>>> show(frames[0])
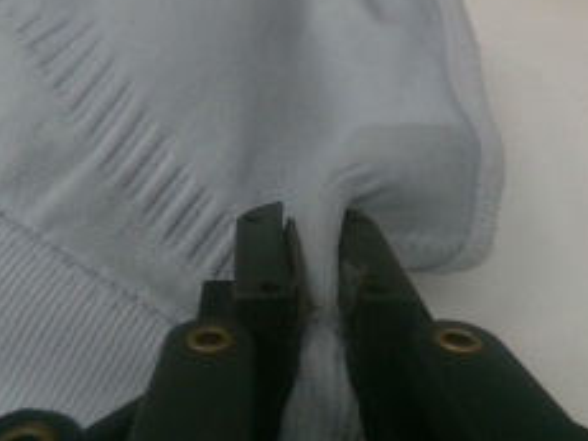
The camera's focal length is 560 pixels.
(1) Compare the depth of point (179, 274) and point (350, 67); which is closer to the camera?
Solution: Point (179, 274)
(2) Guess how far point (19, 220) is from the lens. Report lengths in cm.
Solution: Roughly 13.2 cm
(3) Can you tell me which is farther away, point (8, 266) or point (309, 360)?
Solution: Point (8, 266)
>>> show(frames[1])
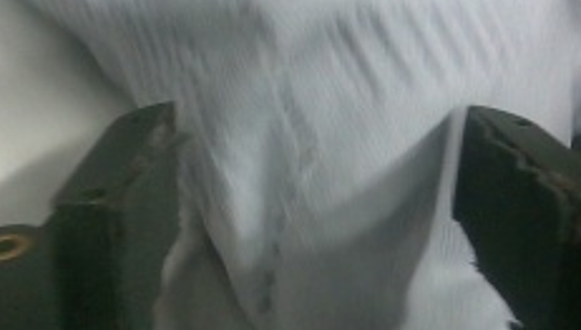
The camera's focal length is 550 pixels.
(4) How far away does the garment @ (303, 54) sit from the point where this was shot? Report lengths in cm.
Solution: Roughly 10.3 cm
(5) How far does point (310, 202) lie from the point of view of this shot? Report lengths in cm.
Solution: Roughly 10.1 cm
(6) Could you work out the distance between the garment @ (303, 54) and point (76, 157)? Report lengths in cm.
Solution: Roughly 5.9 cm
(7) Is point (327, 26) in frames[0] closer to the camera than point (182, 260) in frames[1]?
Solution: No
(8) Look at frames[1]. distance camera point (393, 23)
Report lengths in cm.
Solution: Roughly 11.1 cm
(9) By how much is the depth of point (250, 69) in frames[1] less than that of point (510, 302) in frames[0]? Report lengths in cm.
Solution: 9.1 cm
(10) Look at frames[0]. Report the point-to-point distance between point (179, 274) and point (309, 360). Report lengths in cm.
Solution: Roughly 6.1 cm
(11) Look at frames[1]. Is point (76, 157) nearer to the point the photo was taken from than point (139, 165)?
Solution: No
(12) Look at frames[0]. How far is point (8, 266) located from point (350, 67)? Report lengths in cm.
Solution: Roughly 11.9 cm
